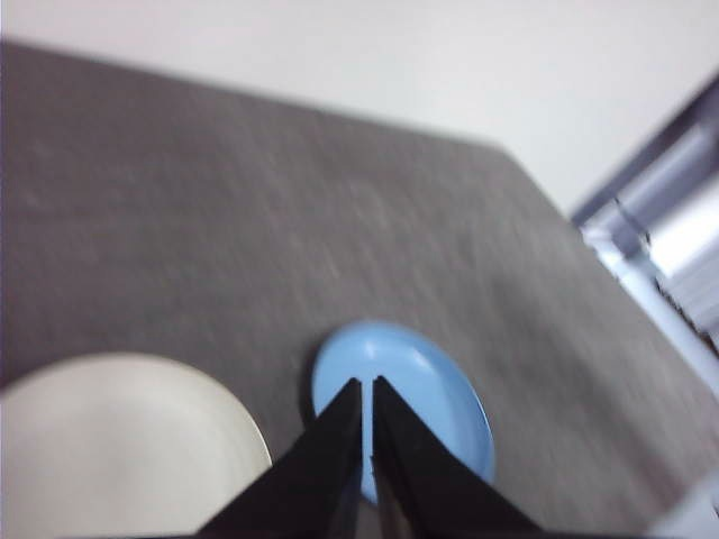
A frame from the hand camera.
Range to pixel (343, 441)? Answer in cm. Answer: ~9.0 cm.
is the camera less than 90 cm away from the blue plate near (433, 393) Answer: Yes.
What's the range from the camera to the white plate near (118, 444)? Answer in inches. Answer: ~14.4 in.
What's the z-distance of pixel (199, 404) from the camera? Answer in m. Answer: ~0.409 m.
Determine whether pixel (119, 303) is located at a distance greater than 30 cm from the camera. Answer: Yes.
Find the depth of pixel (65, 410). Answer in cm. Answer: ~36.0 cm.
